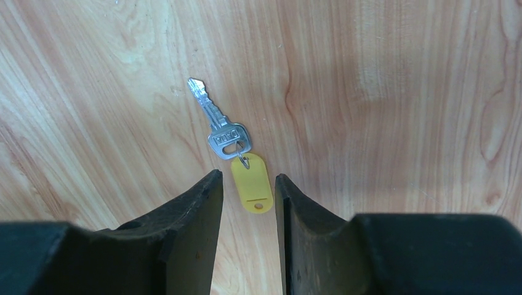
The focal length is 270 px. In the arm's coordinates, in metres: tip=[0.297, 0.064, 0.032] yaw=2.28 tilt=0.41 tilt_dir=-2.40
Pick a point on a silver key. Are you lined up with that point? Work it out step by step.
Silver key: pixel (229, 133)
Where the gripper would land: (249, 160)
Gap right in the picture ≈ -0.012 m
Gap up in the picture ≈ 0.018 m
Picture right, in the arm's axes = (cos(yaw), sin(yaw)) = (cos(2.28), sin(2.28)) = (-0.651, 0.759)
Picture up, in the arm's axes = (-sin(yaw), cos(yaw)) = (-0.759, -0.651)
Move = gap right × picture right + gap up × picture up = -0.012 × (-0.651, 0.759) + 0.018 × (-0.759, -0.651) = (-0.006, -0.021) m
Goal = tip + move = (0.297, 0.064) + (-0.006, -0.021) = (0.291, 0.043) m
Distance to move = √((-0.006)² + (-0.021)²) = 0.022 m
Lined up (within 0.02 m)? 0.022 ≥ 0.02, so no
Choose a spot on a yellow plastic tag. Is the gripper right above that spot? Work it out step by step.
Yellow plastic tag: pixel (250, 178)
Where the gripper would land: (249, 160)
Gap right in the picture ≈ 0.000 m
Gap up in the picture ≈ -0.013 m
Picture right, in the arm's axes = (cos(yaw), sin(yaw)) = (cos(2.28), sin(2.28)) = (-0.651, 0.759)
Picture up, in the arm's axes = (-sin(yaw), cos(yaw)) = (-0.759, -0.651)
Move = gap right × picture right + gap up × picture up = 0.000 × (-0.651, 0.759) + (-0.013) × (-0.759, -0.651) = (0.010, 0.008) m
Goal = tip + move = (0.297, 0.064) + (0.010, 0.008) = (0.307, 0.072) m
Distance to move = √(0.010² + 0.008²) = 0.013 m
Lined up (within 0.02 m)? 0.013 < 0.02, so yes
